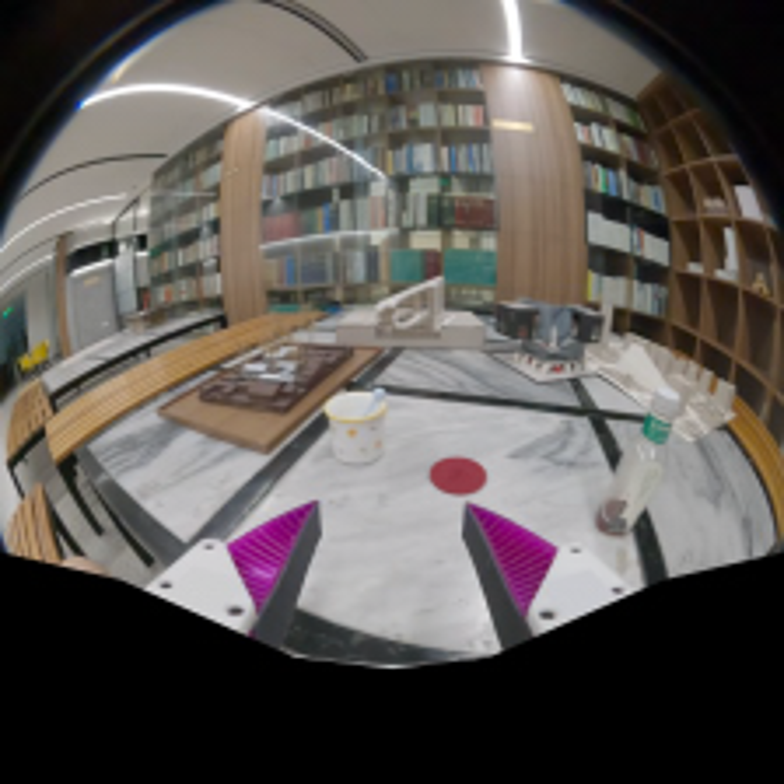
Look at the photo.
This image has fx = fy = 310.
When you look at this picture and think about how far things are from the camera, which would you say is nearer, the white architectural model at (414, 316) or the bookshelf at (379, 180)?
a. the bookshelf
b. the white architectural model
b

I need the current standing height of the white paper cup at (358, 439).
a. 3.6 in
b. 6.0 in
a

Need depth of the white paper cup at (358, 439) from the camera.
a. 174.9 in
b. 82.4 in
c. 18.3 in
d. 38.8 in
c

